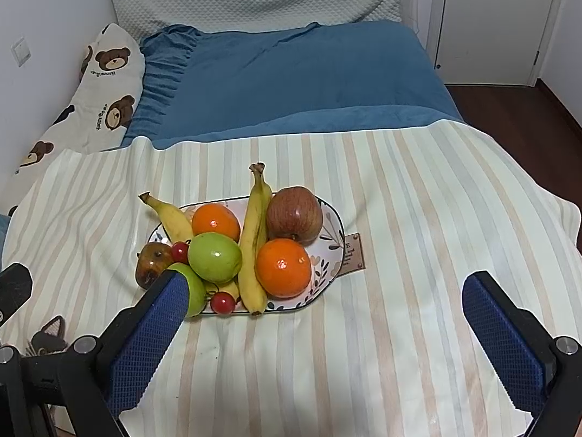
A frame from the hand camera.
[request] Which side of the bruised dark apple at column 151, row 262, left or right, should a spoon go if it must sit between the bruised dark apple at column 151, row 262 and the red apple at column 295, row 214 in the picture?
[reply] Right.
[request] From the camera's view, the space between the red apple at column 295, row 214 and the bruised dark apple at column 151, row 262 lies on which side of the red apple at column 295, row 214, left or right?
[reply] Left.
